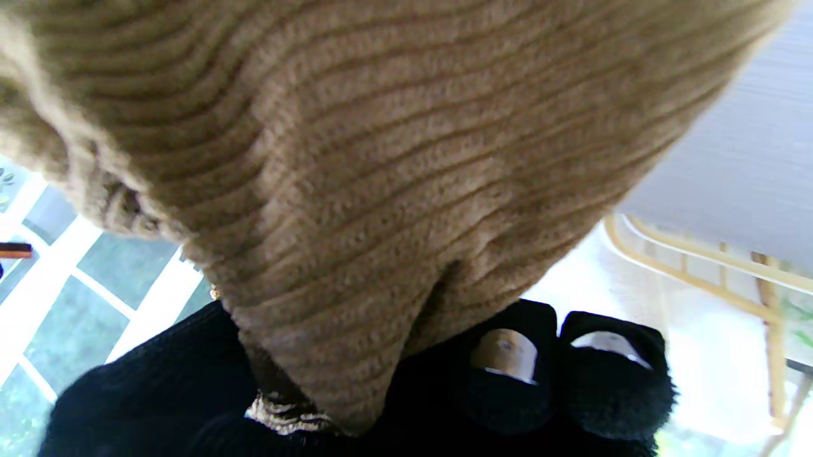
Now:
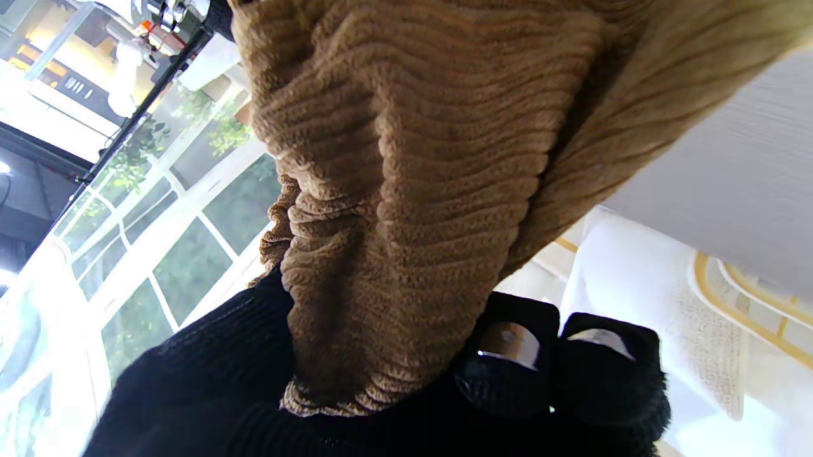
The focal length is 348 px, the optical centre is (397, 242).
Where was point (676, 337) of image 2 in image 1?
[606, 293]
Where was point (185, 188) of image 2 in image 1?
[48, 242]
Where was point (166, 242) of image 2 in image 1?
[35, 314]
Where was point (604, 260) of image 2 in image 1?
hidden
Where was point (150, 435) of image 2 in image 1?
on the gripper
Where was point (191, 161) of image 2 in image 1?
[50, 209]
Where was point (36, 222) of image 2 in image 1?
out of view
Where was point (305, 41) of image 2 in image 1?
moved
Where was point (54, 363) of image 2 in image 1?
out of view
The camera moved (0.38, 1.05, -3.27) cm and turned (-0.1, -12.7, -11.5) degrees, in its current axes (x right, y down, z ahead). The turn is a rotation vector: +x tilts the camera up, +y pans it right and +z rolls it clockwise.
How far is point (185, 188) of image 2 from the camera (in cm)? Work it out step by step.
In image 1: (48, 242)
Lens distortion: small
Corrected for the turn = (48, 242) rotated by (0.1, 12.7, 11.5) degrees = (181, 190)
Disparity in x = 181 - 185 = -4 px, too small to triangulate
Estimated depth ~ 82.0 cm
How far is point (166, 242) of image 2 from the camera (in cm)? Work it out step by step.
In image 1: (35, 314)
Lens distortion: small
Corrected for the turn = (35, 314) rotated by (0.1, 12.7, 11.5) degrees = (162, 247)
Disparity in y = 247 - 242 = 5 px, too small to triangulate
Estimated depth ~ 75.9 cm
